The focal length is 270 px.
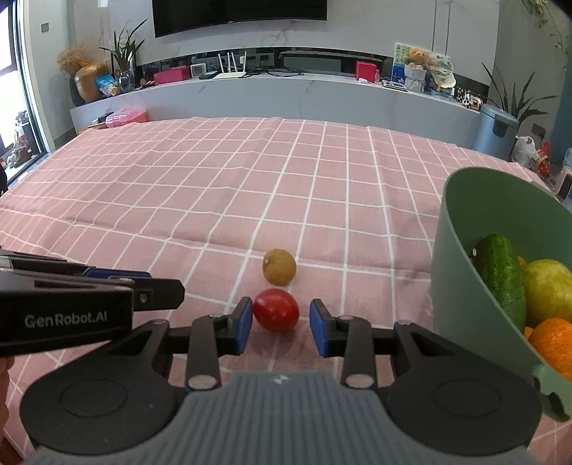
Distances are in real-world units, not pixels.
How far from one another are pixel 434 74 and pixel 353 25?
0.597 metres

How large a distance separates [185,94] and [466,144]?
6.118ft

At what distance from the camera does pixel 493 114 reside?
92.7cm

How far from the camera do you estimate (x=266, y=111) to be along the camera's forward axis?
1.527m

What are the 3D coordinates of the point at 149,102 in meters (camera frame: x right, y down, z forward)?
(-0.959, -1.011, 1.581)

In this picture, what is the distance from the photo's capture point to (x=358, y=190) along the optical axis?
0.284 metres

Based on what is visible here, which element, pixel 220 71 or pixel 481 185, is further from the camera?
pixel 220 71

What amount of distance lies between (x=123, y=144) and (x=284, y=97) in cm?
126.1

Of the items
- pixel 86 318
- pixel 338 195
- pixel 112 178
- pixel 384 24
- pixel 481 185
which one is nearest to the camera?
pixel 86 318

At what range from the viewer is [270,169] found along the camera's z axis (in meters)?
0.320

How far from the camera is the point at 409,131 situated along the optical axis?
55.45 inches

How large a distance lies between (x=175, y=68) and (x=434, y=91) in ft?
5.876

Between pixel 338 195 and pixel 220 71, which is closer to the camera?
pixel 338 195

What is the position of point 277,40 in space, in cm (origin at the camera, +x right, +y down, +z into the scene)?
(-2.9, -131.1, 139.5)

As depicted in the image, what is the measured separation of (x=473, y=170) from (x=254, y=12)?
172.8 cm

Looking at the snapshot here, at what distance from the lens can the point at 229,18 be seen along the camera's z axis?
4.063ft

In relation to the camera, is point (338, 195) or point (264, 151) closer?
point (338, 195)

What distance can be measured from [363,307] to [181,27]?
2.021 m

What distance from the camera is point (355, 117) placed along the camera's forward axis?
1.443m

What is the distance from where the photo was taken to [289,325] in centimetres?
15.7

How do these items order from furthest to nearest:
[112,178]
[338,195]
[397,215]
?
[112,178]
[338,195]
[397,215]

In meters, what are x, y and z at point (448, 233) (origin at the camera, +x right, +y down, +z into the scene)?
(0.085, -0.004, 0.118)

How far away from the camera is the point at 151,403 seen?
4.4 cm
